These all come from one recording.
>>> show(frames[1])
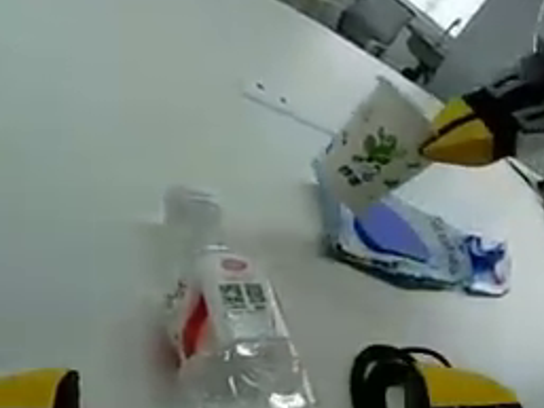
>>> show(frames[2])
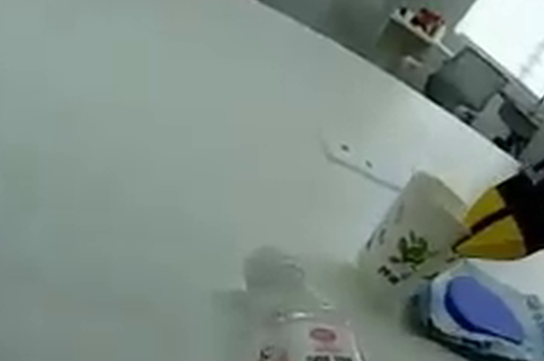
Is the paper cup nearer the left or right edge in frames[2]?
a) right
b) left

a

